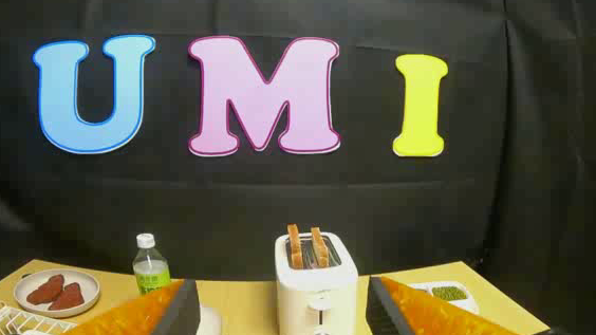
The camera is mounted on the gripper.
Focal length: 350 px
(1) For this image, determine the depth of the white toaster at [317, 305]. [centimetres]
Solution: 45.6 cm
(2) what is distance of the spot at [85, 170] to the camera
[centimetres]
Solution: 67.7 cm
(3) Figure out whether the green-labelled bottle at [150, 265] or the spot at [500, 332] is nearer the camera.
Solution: The spot at [500, 332]
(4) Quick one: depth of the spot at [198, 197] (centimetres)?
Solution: 74.4 cm
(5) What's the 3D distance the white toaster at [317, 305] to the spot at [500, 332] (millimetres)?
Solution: 405 mm
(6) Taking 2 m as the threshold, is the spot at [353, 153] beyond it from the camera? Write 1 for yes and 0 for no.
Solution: 0
